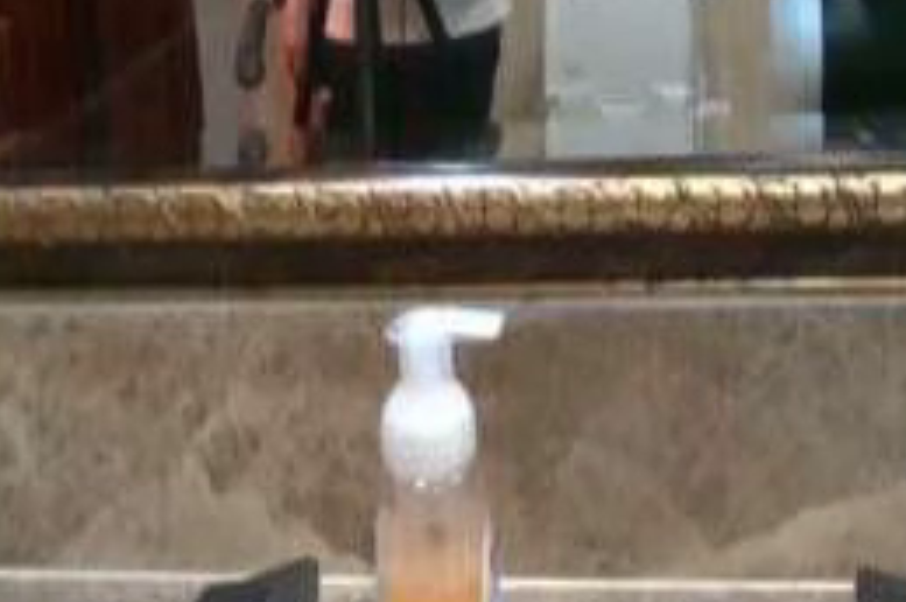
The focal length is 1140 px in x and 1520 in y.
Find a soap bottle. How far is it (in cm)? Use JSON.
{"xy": [435, 572], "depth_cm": 48.0}
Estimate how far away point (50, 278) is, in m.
0.61
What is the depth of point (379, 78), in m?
1.65
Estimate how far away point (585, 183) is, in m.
0.57
